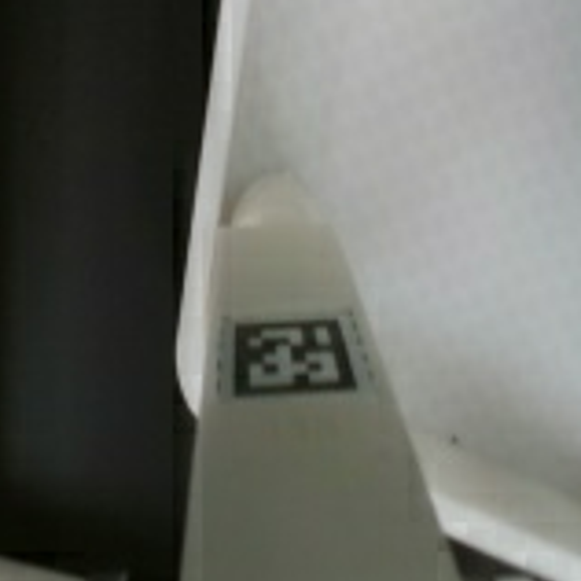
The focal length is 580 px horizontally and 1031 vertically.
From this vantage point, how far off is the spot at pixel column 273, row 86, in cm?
From the viewpoint of this photo, the spot at pixel column 273, row 86 is 18 cm away.
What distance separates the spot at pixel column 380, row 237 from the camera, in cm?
The image puts the spot at pixel column 380, row 237 at a depth of 19 cm.
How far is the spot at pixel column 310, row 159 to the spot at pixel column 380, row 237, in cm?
The estimated distance from the spot at pixel column 380, row 237 to the spot at pixel column 310, row 159 is 3 cm.
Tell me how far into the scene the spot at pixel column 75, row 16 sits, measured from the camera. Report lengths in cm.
The spot at pixel column 75, row 16 lies at roughly 18 cm from the camera.
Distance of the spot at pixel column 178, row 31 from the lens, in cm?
From the lens, the spot at pixel column 178, row 31 is about 18 cm away.
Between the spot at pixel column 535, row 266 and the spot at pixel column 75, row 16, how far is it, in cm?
The distance from the spot at pixel column 75, row 16 to the spot at pixel column 535, row 266 is 15 cm.
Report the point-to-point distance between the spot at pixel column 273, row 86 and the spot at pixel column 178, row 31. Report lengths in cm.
Straight-line distance, the spot at pixel column 273, row 86 to the spot at pixel column 178, row 31: 3 cm.
